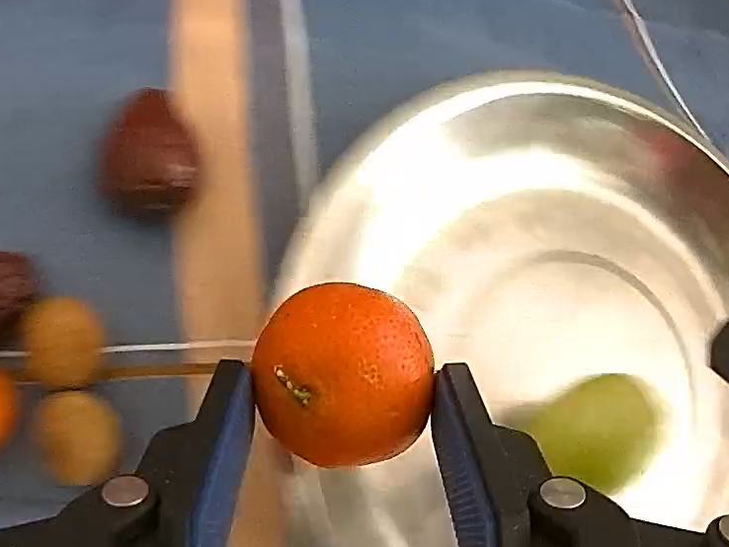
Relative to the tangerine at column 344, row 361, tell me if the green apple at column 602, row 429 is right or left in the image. Right.
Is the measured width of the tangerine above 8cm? Nope.
